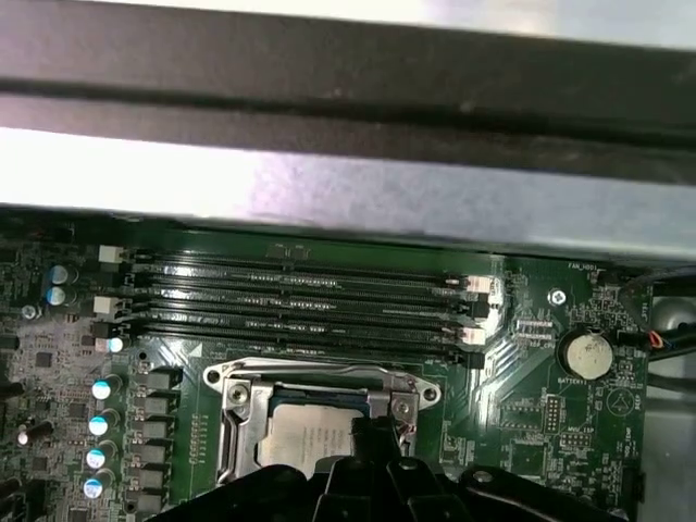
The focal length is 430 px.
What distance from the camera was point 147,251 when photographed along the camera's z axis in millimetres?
186

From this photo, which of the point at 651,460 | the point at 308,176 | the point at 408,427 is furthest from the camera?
the point at 651,460

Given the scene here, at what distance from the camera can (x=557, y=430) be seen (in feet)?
0.626

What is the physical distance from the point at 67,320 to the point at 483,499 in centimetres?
18.1

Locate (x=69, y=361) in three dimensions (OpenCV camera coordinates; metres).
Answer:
(-0.123, 0.042, 0.189)

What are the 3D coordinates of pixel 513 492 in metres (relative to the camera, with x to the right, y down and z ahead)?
(0.039, 0.052, 0.099)

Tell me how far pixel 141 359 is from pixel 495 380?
0.515 ft

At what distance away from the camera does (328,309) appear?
0.619 ft

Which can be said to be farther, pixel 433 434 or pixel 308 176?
pixel 433 434

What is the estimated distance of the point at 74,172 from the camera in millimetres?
38

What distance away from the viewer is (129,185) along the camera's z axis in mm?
38

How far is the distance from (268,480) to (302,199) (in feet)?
0.273

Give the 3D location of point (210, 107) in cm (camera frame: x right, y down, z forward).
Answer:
(-1.2, -1.4, 3.8)

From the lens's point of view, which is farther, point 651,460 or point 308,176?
point 651,460

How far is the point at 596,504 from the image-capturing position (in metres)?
0.191

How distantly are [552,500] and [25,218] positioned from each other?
0.734 ft

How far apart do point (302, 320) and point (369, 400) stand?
0.044 metres

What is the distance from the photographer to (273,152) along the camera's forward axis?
39 millimetres

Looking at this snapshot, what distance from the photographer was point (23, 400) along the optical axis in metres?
0.189

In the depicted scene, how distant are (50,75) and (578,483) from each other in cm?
23.1

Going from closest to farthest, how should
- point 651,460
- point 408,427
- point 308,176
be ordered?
point 308,176 → point 408,427 → point 651,460

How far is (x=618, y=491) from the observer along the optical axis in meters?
0.191

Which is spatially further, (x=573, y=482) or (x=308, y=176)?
(x=573, y=482)
